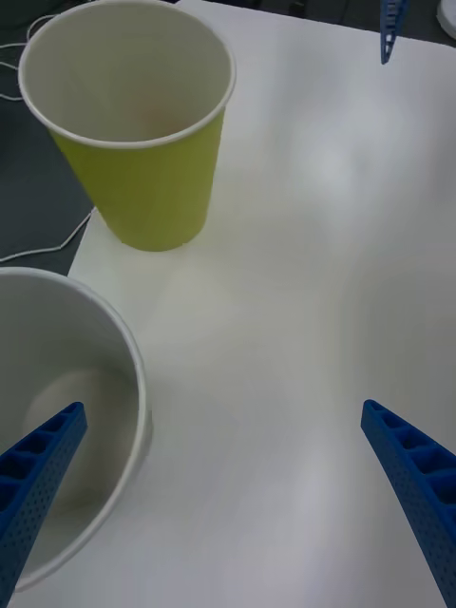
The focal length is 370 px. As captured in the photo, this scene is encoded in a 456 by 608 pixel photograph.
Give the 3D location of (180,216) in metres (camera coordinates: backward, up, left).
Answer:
(-0.478, 0.115, 0.060)

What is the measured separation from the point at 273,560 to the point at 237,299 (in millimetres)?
319

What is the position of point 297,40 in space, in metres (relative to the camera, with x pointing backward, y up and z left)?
(-0.759, 0.546, -0.146)

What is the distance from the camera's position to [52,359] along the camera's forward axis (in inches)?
17.23

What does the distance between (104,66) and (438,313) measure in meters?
0.55

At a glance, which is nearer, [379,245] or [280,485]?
[280,485]

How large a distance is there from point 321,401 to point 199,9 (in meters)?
0.83

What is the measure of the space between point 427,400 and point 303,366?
16.9cm

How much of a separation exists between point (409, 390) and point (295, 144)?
442 mm

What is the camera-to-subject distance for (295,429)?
47.0 cm

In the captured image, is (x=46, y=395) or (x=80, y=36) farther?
(x=46, y=395)

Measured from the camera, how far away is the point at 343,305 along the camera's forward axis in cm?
53.9

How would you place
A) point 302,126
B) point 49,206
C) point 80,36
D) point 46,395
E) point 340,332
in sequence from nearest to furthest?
point 80,36, point 46,395, point 340,332, point 302,126, point 49,206

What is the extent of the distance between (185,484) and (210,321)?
20.8cm

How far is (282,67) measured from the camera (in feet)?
2.37

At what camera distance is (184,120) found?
50.5cm

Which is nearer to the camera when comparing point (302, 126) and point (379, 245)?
point (379, 245)

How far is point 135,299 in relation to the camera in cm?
52.6

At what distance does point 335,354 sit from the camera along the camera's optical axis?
1.673ft

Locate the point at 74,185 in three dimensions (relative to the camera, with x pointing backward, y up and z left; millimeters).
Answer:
(-1479, 479, 606)

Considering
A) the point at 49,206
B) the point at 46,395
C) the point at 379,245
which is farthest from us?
the point at 49,206

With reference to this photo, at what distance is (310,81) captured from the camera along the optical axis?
2.340ft

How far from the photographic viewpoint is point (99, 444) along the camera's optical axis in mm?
458
